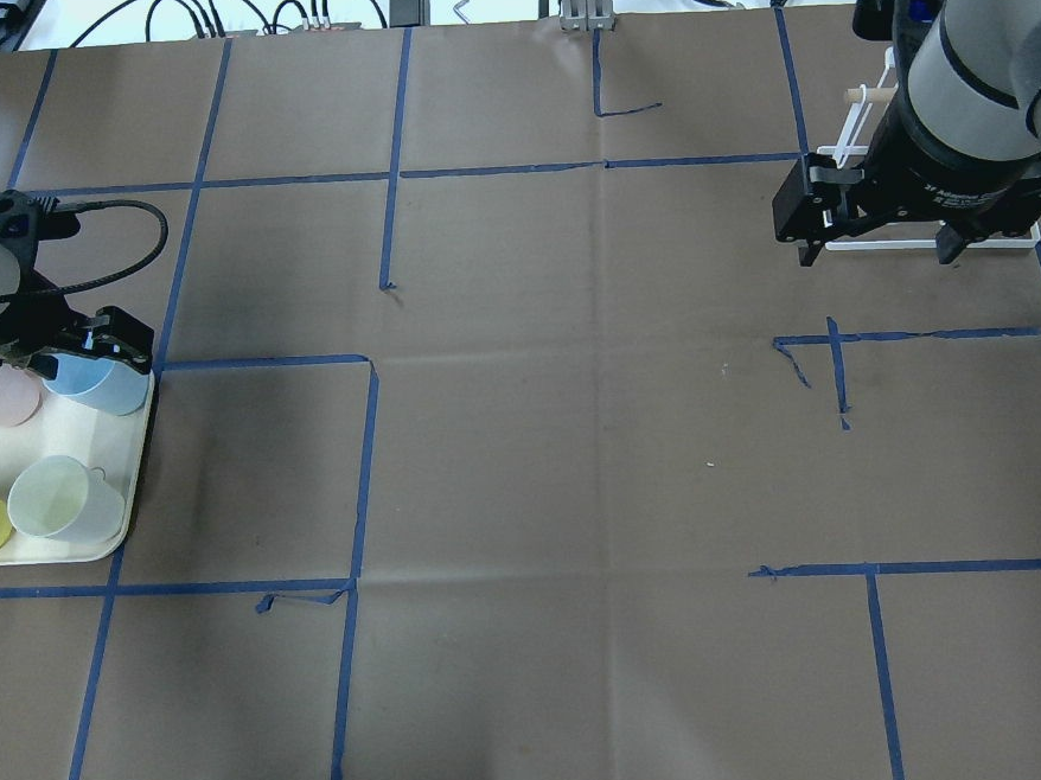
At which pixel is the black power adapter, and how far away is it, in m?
(409, 1), 1.202 m
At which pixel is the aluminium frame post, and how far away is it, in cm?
(587, 4), 103.1 cm
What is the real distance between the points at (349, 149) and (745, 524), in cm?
64.4
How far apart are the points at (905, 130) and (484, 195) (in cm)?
64.4
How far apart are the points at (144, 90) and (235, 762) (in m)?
0.832
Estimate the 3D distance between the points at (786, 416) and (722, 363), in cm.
8.6
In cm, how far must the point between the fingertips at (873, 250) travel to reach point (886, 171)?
13.4
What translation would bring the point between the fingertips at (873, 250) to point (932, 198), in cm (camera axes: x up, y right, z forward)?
0.8, -1.7, -13.5
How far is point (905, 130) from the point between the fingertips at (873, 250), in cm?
16.3
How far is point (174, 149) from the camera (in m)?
1.034
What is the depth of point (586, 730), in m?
0.732
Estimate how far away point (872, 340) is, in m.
0.870
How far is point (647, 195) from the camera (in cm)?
96.0
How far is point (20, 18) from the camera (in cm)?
122.8
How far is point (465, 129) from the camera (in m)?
1.014
